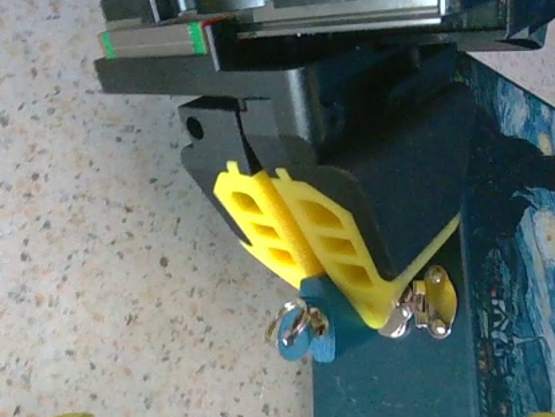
Query: distance from camera to point column 153, row 406?
1. 181 millimetres
2. 129 millimetres
Result: 1
Query: i need the depth for point column 51, row 378
1. 166 millimetres
2. 49 millimetres
3. 27 millimetres
4. 90 millimetres
Result: 1
Query: how far away is point column 508, row 86 from the camera in this shot
1. 336 millimetres
2. 127 millimetres
3. 206 millimetres
4. 78 millimetres
Result: 3
